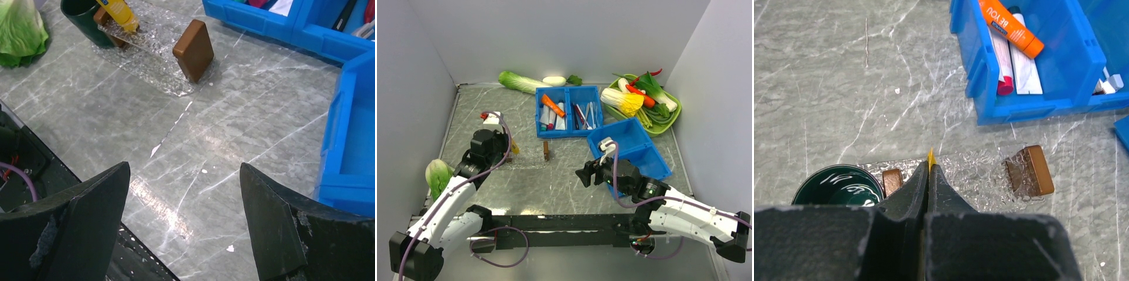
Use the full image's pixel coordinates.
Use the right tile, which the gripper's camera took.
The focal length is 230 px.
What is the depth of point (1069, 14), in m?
0.321
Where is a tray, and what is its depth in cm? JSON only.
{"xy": [980, 171], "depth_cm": 34.4}
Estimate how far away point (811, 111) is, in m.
0.342
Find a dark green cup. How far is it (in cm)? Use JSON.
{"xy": [842, 186], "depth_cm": 28.8}
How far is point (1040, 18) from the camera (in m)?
0.384
